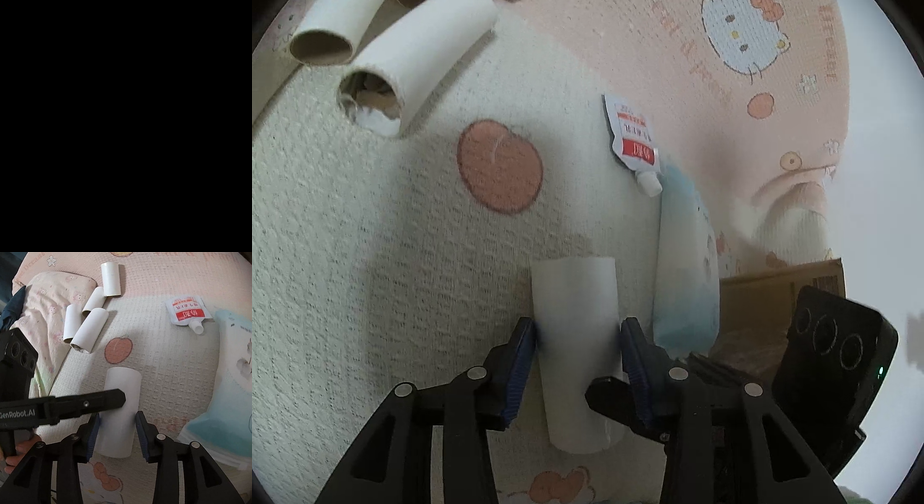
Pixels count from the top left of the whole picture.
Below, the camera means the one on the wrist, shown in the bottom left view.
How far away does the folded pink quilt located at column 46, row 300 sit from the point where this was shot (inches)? It's roughly 9.2 in from the lens.
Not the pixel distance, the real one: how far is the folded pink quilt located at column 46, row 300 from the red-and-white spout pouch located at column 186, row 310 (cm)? They're about 35.4 cm apart.
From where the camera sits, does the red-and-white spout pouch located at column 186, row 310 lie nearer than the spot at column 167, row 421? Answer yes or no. No
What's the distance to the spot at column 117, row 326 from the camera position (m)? It's roughly 0.219 m from the lens.
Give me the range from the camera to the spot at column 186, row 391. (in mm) I'd say 125 mm.
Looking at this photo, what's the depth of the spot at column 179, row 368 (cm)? Its depth is about 13.8 cm.
